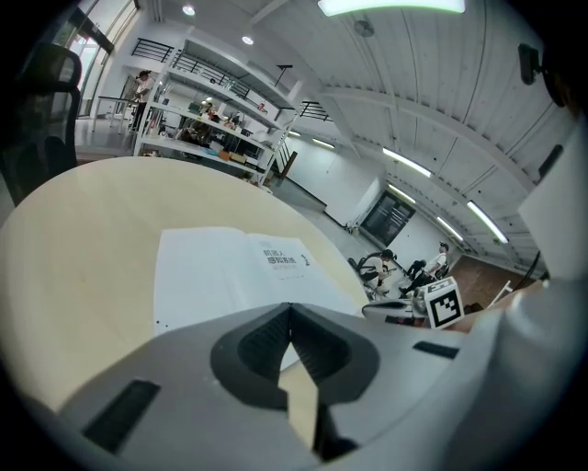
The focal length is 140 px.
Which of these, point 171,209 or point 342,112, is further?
point 342,112

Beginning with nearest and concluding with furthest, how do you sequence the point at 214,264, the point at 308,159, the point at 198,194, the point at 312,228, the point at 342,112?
the point at 214,264
the point at 198,194
the point at 312,228
the point at 342,112
the point at 308,159

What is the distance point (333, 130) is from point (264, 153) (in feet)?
10.85

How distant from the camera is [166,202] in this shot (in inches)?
10.41

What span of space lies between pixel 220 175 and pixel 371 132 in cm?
407.8

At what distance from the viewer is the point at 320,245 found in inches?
20.70

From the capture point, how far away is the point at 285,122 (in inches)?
82.49

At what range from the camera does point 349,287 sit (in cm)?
37.9

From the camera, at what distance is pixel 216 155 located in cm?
164.9

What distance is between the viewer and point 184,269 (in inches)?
6.98

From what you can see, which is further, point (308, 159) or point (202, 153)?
point (308, 159)

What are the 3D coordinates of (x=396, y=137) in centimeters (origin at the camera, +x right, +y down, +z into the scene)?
(235.3, -221.3, 226.0)

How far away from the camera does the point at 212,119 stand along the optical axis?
54.09 inches

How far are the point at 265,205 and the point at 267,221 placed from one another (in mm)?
145

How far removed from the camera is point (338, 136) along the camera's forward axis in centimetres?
398.5

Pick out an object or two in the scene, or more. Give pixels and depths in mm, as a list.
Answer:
- book (231, 271): 224 mm

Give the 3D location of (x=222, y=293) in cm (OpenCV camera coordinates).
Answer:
(-10.0, 8.5, 18.4)

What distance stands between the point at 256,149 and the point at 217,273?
9.958 ft
